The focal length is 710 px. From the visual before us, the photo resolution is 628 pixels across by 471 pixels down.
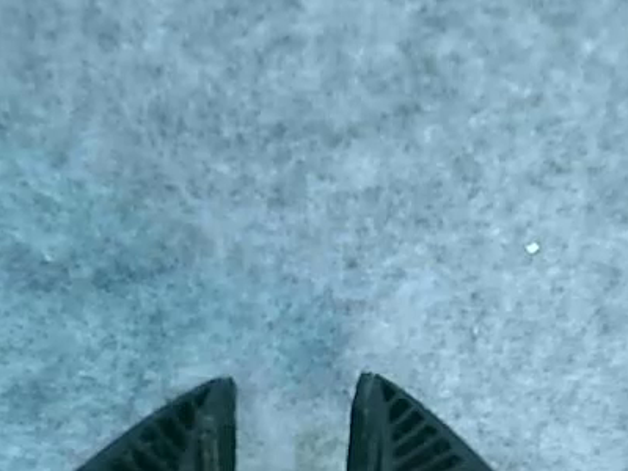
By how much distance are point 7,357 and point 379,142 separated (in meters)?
0.072

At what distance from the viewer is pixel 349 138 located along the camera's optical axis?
0.389 ft

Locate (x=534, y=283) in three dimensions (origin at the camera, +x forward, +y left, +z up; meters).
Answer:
(0.127, -0.039, -0.009)

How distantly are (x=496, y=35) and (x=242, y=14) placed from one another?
1.63 inches

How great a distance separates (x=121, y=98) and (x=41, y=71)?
1.3 centimetres

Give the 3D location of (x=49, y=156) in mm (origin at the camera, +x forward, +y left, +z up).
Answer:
(113, 42, 13)

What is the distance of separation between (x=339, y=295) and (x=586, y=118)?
0.051 m

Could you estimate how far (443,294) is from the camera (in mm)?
125

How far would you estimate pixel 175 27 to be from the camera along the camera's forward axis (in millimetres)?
112

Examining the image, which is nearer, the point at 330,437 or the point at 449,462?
the point at 449,462

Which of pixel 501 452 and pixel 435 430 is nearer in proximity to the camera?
pixel 435 430

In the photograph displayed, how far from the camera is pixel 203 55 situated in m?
0.113

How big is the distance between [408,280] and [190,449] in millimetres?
47

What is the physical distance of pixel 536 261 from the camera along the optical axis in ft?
0.415

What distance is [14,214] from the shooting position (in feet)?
0.372

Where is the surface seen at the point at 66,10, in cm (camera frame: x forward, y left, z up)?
(10.9, 3.8, 3.4)

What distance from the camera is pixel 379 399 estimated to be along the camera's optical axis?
0.377 feet

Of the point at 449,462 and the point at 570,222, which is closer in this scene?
the point at 449,462

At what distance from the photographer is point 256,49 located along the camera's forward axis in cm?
11.4

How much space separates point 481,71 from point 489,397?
0.058 metres

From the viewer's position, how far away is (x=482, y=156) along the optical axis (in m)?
0.122
